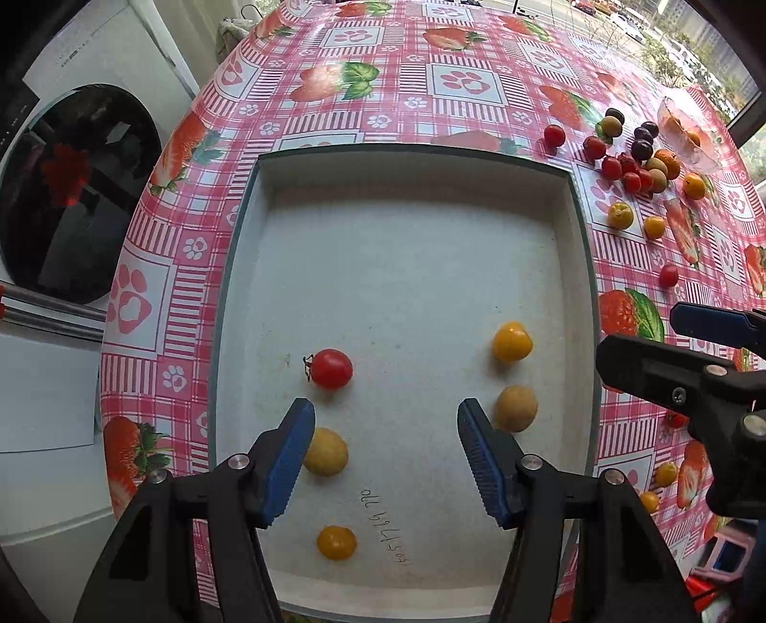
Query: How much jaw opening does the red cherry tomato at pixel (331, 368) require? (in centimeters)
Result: 2.5 centimeters.
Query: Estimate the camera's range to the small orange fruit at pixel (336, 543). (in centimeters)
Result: 13.2 centimeters.
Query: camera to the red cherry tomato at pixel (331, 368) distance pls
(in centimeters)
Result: 14.7 centimeters.
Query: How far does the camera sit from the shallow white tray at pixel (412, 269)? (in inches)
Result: 6.9 inches.
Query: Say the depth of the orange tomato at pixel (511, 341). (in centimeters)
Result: 14.7 centimeters.
